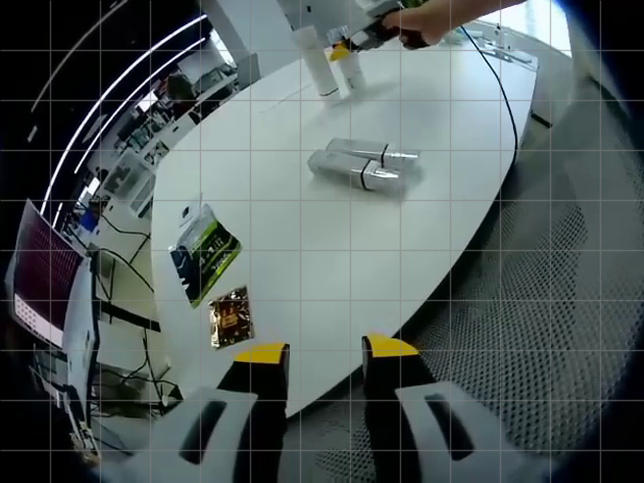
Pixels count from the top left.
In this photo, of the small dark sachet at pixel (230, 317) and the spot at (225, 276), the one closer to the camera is the small dark sachet at pixel (230, 317).
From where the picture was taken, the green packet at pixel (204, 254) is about 28 centimeters away.
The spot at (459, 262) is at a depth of 17 centimeters.
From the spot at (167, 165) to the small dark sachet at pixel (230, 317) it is 81 centimeters.
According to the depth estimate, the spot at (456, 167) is 22 centimeters from the camera.
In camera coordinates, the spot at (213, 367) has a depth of 19 centimeters.
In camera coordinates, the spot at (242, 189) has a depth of 33 centimeters.
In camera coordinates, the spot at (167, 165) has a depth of 66 centimeters.
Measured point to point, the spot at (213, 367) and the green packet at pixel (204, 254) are 17 centimeters apart.
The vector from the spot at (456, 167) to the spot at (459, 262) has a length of 13 centimeters.
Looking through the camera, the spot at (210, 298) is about 24 centimeters away.
